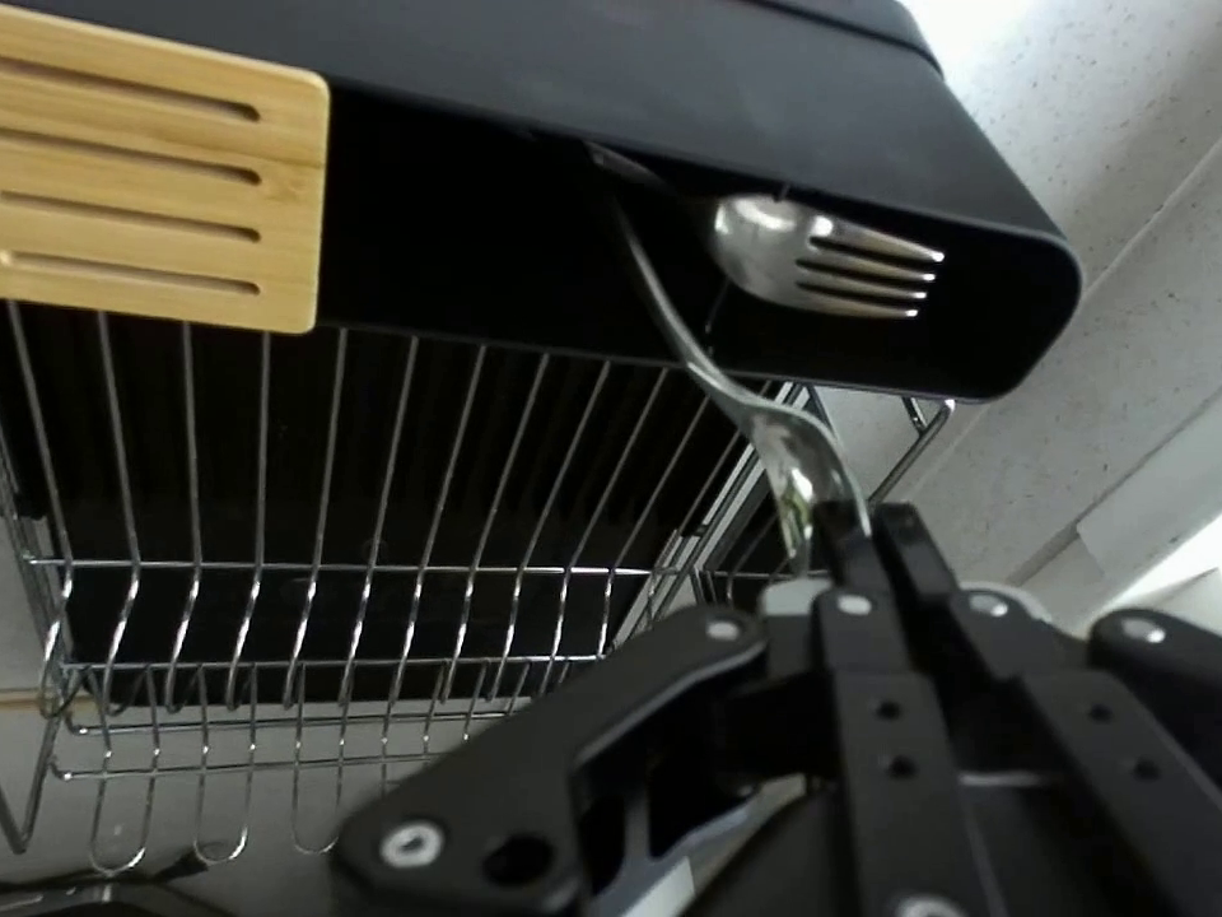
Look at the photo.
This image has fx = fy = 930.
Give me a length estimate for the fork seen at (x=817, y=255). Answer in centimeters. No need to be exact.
Approx. 6 cm
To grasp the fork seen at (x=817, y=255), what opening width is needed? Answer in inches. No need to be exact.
Approx. 1 in
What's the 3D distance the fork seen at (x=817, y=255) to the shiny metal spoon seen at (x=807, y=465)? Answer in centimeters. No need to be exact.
Approx. 8 cm
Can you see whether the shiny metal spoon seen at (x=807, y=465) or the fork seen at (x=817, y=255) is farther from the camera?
The fork
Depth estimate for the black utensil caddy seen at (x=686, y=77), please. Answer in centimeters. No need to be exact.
Approx. 23 cm
